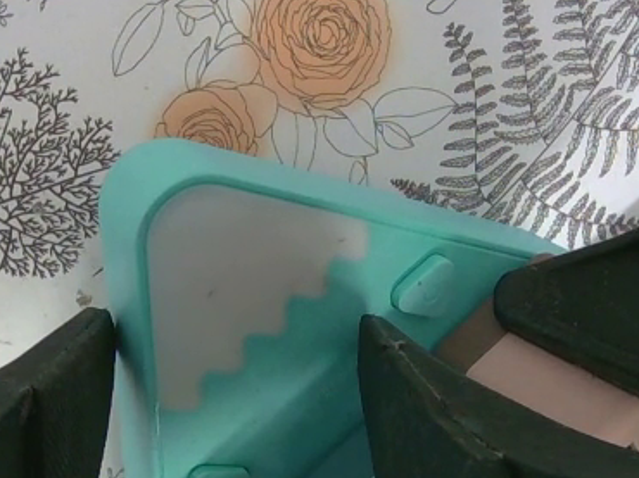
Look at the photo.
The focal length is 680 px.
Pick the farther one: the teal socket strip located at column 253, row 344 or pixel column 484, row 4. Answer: Pixel column 484, row 4 is farther.
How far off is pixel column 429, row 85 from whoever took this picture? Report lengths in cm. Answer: Its depth is about 19.5 cm.
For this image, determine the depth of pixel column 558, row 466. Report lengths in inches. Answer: I'd estimate 2.8 in.
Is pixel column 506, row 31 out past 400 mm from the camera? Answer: No.
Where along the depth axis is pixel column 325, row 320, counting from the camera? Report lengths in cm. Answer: It's 14.8 cm away.
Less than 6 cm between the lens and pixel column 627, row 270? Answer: No.
